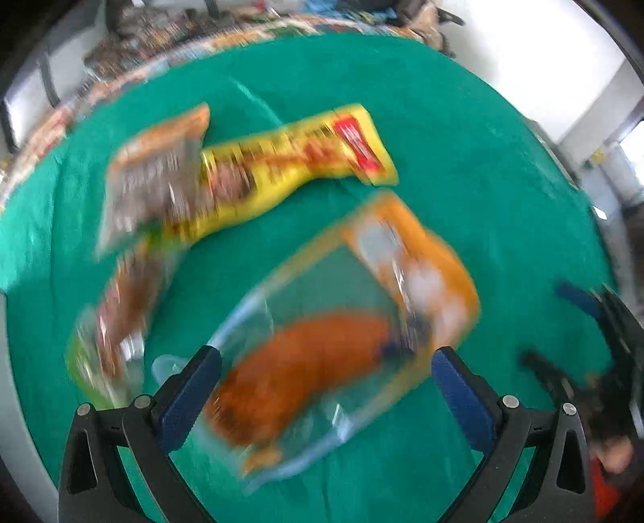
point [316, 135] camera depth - 16.2 cm
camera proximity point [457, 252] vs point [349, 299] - point [349, 299]
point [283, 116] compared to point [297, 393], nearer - point [297, 393]
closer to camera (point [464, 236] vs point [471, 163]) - point [464, 236]
